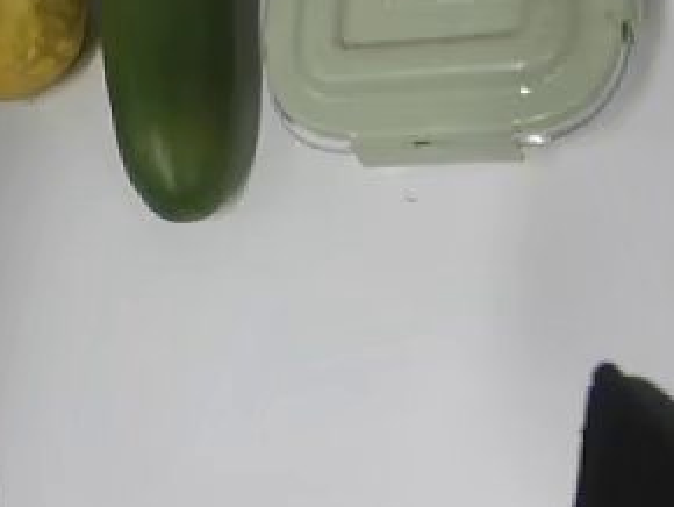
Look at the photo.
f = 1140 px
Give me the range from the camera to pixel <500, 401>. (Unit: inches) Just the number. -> 13.5
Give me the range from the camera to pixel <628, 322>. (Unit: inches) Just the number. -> 13.2
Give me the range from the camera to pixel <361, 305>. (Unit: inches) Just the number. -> 14.3
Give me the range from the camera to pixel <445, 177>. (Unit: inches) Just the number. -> 14.3
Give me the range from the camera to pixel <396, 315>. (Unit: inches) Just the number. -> 14.1
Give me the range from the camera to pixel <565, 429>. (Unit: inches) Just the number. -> 13.2
